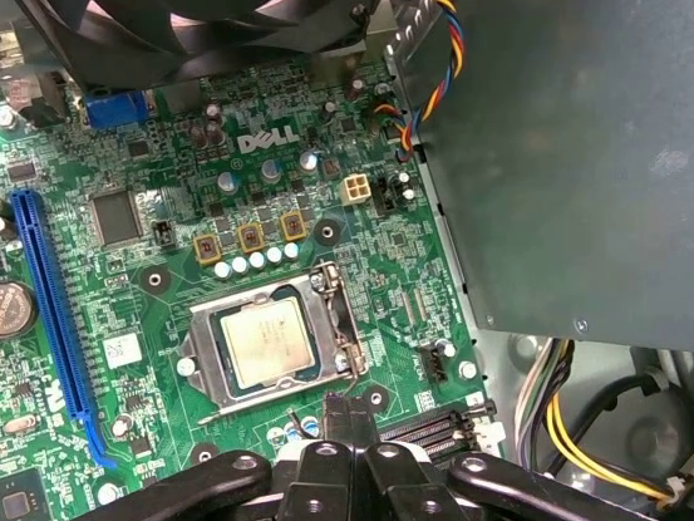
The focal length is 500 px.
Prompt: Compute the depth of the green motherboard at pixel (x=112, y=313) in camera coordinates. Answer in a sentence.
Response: Measured from the camera, the green motherboard at pixel (x=112, y=313) is 19.7 cm away.

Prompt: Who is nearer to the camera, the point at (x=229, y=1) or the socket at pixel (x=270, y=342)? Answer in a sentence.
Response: Of the point at (x=229, y=1) and the socket at pixel (x=270, y=342), nearest the camera position is the point at (x=229, y=1).

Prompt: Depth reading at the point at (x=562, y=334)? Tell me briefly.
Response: The point at (x=562, y=334) is at a depth of 17.7 cm.

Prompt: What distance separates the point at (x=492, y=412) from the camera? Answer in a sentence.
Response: The range from the camera to the point at (x=492, y=412) is 21.3 cm.

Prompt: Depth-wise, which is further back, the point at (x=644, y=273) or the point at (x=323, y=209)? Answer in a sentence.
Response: Comparing the point at (x=323, y=209) and the point at (x=644, y=273), the more distant object is the point at (x=323, y=209).

